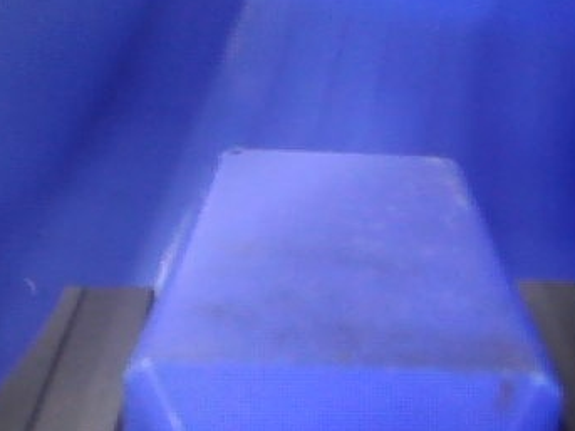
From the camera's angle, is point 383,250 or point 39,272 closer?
point 383,250

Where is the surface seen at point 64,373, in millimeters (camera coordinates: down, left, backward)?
(16, 24, -93)

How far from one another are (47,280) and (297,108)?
6.64 inches

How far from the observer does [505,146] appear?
47.1cm

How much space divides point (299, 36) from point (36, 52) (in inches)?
7.26

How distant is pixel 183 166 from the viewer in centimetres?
46.1

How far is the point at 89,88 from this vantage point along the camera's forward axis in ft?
1.503

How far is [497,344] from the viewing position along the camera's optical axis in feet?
0.264

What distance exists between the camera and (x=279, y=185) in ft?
0.367

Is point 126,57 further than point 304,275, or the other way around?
point 126,57

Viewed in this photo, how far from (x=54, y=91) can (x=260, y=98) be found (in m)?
0.124

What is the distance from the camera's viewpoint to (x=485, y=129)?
1.570 ft

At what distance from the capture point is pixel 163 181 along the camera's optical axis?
0.454 meters

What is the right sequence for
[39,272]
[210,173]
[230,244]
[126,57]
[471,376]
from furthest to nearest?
[126,57], [210,173], [39,272], [230,244], [471,376]

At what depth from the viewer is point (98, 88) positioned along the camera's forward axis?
470 mm

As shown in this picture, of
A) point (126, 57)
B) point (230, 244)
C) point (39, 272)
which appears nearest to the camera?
point (230, 244)

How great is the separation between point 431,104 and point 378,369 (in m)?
0.427

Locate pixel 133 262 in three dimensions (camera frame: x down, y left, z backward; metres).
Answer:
(0.023, 0.076, -0.424)

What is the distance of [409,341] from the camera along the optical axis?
81 millimetres

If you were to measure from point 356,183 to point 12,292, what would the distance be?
332mm

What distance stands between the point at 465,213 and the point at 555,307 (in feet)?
0.051

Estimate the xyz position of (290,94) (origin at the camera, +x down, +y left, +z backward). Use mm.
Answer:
(-72, -2, -494)

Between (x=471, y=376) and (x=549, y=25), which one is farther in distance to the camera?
(x=549, y=25)
